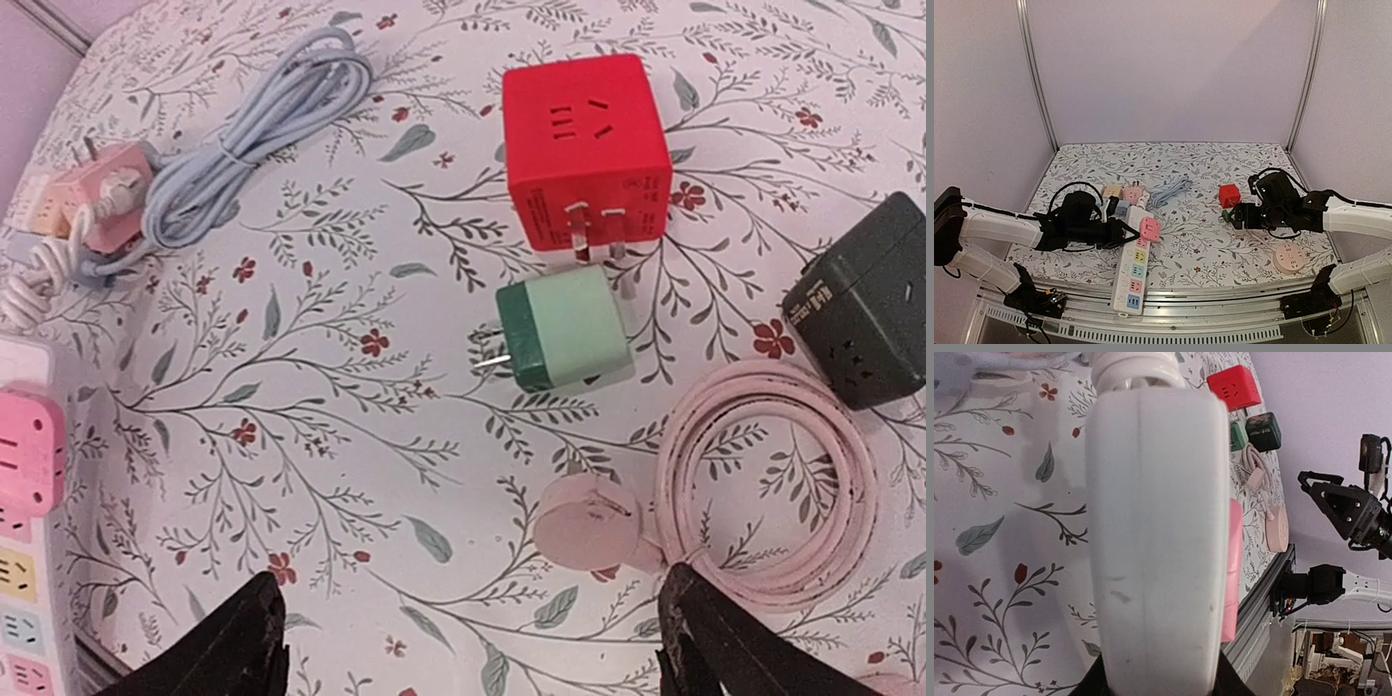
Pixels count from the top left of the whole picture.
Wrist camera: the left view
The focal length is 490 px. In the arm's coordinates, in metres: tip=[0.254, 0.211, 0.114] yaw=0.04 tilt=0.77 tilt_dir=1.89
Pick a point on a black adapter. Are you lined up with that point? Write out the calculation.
Black adapter: at (868, 297)
Spot straight below the gripper: (537, 546)
Offset right in the image ~ 0.123 m
Offset up in the image ~ 0.070 m
Image right, in the arm's axes = (cos(yaw), sin(yaw)) = (cos(0.04), sin(0.04)) = (0.999, 0.040)
Image up, in the arm's axes = (-sin(yaw), cos(yaw)) = (-0.040, 0.999)
Move = offset right * image right + offset up * image up = 0.123 * (0.999, 0.040) + 0.070 * (-0.040, 0.999) = (0.120, 0.075) m
Target = tip + move = (0.254, 0.211) + (0.120, 0.075) = (0.374, 0.286) m
Length of the move = sqrt(0.120**2 + 0.075**2) = 0.142 m
Lined up (within 0.02 m)? 0.142 >= 0.02, so no
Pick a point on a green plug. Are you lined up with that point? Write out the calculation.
Green plug: at (562, 332)
Spot straight below the gripper: (537, 546)
Offset right in the image ~ 0.017 m
Offset up in the image ~ 0.079 m
Image right, in the arm's axes = (cos(yaw), sin(yaw)) = (cos(0.04), sin(0.04)) = (0.999, 0.040)
Image up, in the arm's axes = (-sin(yaw), cos(yaw)) = (-0.040, 0.999)
Move = offset right * image right + offset up * image up = 0.017 * (0.999, 0.040) + 0.079 * (-0.040, 0.999) = (0.014, 0.080) m
Target = tip + move = (0.254, 0.211) + (0.014, 0.080) = (0.268, 0.291) m
Length of the move = sqrt(0.014**2 + 0.080**2) = 0.081 m
Lined up (within 0.02 m)? 0.081 >= 0.02, so no
